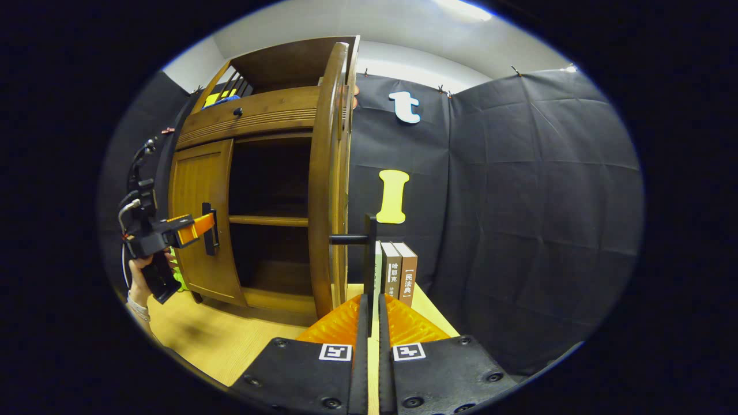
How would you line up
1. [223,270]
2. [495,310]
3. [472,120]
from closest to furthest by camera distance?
1. [223,270]
2. [495,310]
3. [472,120]

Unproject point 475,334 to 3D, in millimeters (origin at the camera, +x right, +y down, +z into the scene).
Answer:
(590, 780, 691)

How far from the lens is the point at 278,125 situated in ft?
1.118

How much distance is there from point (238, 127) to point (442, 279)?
1288 mm

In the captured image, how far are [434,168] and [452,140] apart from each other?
25.5 centimetres

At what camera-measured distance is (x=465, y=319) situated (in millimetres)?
798

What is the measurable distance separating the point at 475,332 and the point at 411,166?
1154mm

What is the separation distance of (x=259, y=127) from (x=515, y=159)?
96.1 centimetres

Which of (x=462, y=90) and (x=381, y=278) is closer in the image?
(x=381, y=278)

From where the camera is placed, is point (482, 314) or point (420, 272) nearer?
point (482, 314)

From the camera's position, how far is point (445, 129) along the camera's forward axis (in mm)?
1015

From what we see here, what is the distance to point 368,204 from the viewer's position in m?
0.989

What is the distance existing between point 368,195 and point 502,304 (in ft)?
3.145

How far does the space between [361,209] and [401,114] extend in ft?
2.240

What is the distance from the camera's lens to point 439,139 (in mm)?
1012

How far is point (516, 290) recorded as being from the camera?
1.831 ft

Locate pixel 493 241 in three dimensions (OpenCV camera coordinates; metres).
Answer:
(0.592, 0.163, 0.734)

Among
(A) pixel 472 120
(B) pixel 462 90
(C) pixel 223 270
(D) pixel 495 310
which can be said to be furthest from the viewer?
(B) pixel 462 90

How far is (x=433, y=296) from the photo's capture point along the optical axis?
3.573ft

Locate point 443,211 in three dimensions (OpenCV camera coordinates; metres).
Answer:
(0.443, -0.004, 1.064)

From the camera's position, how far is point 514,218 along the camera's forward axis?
636 millimetres

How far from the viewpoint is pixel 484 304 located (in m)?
0.714

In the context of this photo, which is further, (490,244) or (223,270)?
(490,244)
